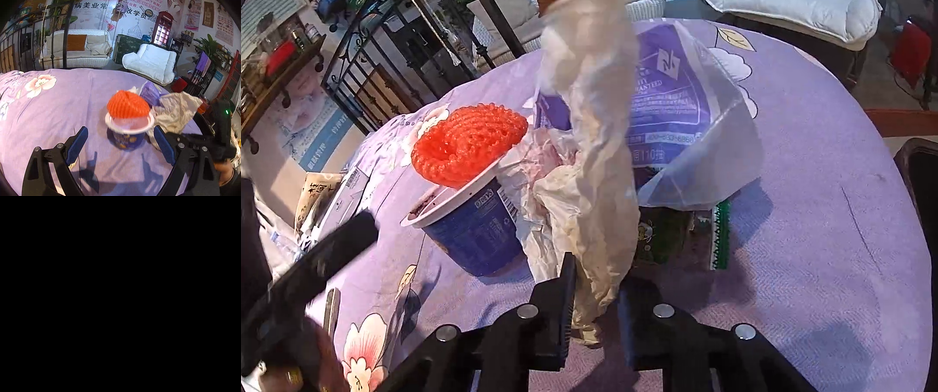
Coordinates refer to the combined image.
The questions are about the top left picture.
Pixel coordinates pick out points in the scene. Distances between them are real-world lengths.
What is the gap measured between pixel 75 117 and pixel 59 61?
1170mm

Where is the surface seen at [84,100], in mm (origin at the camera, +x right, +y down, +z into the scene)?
(-108, -2, 257)

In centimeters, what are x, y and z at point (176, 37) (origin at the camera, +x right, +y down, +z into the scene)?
(185.9, -212.9, 210.3)

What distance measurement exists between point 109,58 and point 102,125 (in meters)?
1.19

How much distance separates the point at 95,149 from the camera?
0.16 m

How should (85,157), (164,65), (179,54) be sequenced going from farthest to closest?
1. (179,54)
2. (164,65)
3. (85,157)

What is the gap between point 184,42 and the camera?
77.66 inches

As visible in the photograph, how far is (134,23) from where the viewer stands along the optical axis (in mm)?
1789

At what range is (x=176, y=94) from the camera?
18.4 cm

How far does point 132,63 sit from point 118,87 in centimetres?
98.7

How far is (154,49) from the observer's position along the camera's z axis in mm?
1589

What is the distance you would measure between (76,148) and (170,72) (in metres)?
1.31

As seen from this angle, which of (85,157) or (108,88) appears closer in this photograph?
(85,157)

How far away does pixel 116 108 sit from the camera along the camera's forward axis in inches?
6.41

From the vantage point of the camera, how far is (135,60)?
130.3cm

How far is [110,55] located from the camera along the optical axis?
1.18 metres

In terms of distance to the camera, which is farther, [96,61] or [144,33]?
[144,33]
